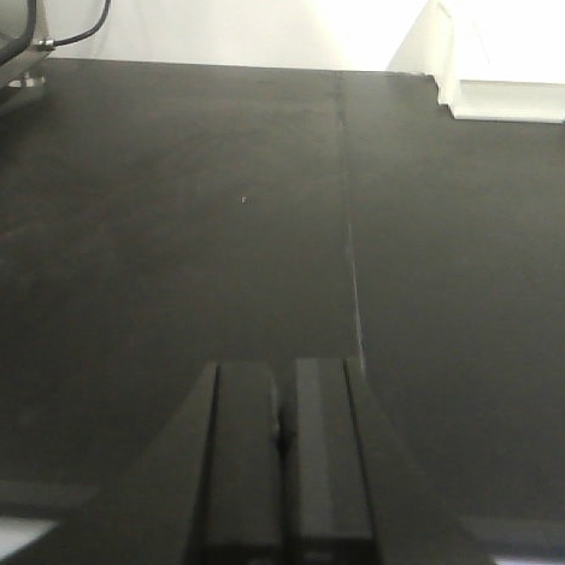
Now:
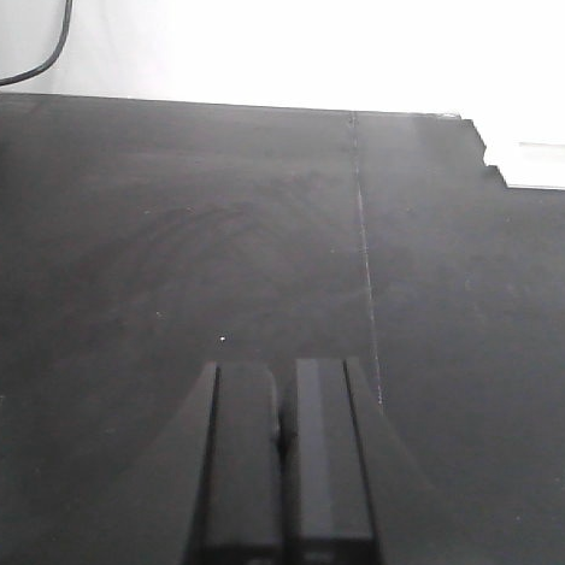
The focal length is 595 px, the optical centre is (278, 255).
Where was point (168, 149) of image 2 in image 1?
[191, 95]
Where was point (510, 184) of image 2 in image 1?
[456, 116]
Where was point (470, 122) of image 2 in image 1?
[431, 77]
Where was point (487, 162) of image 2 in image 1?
[440, 101]
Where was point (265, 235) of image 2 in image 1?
[269, 146]
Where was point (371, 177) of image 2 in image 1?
[350, 113]
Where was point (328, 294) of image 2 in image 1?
[314, 178]
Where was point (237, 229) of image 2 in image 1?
[248, 143]
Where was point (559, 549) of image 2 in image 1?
[451, 288]
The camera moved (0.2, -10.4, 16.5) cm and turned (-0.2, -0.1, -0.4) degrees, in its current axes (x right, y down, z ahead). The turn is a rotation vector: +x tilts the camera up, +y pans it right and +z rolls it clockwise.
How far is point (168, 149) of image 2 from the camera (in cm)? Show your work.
Same point in image 1: (191, 95)
Lens distortion: small
Corrected for the turn = (191, 95) rotated by (0.2, 0.1, 0.4) degrees = (193, 92)
Shift in y = 92 - 149 = -57 px
Pixels from centre = 92 - 255 = -163 px
Depth = (focal length * move down - pixels from centre * move ahead) / shift = (595 * (-10.4) - (-163) * 16.5) / (-57) = (-6188 - (-2689.5)) / (-57) = -3498.5 / (-57) = 61.4 cm
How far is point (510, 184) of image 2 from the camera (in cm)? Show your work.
Same point in image 1: (456, 116)
Lens distortion: small
Corrected for the turn = (456, 116) rotated by (0.2, 0.1, 0.4) degrees = (458, 115)
Shift in y = 115 - 184 = -69 px
Pixels from centre = 115 - 255 = -140 px
Depth = (focal length * move down - pixels from centre * move ahead) / shift = (595 * (-10.4) - (-140) * 16.5) / (-69) = (-6188 - (-2310)) / (-69) = -3878 / (-69) = 56.2 cm
